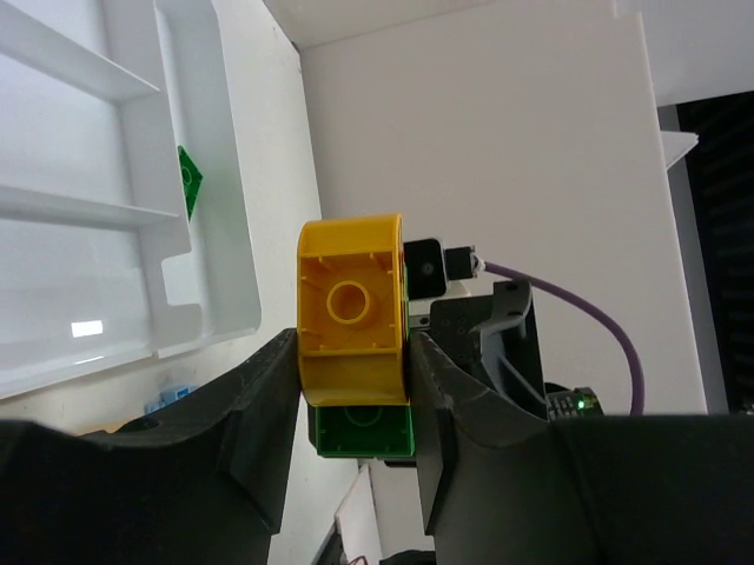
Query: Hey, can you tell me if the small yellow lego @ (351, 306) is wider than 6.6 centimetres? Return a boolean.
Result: False
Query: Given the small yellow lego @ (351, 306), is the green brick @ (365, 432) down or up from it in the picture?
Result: Down.
